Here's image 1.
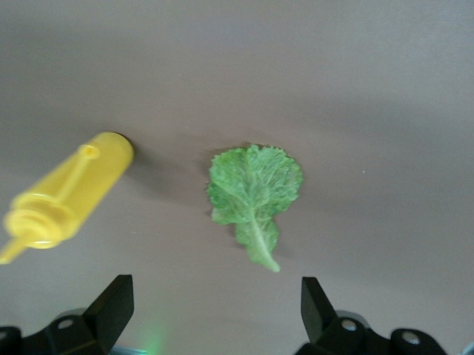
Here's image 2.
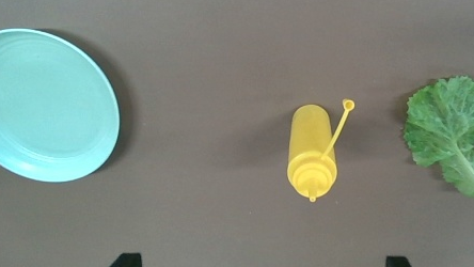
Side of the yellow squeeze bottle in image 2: right.
